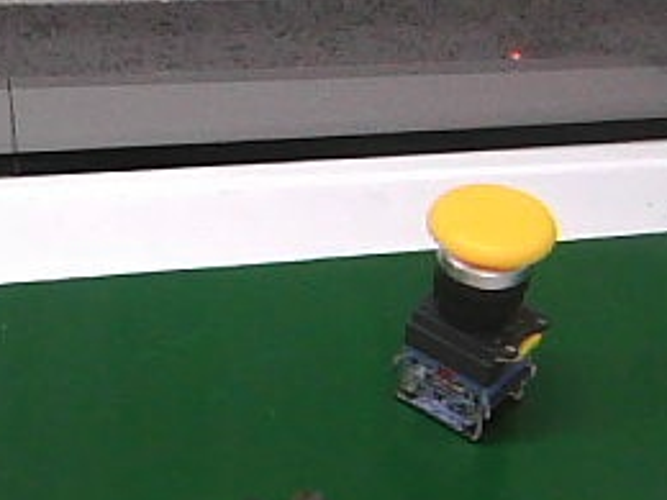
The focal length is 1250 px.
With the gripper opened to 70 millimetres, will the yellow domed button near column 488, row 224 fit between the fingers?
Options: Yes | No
Yes
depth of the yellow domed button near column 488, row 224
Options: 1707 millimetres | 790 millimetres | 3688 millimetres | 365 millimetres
365 millimetres
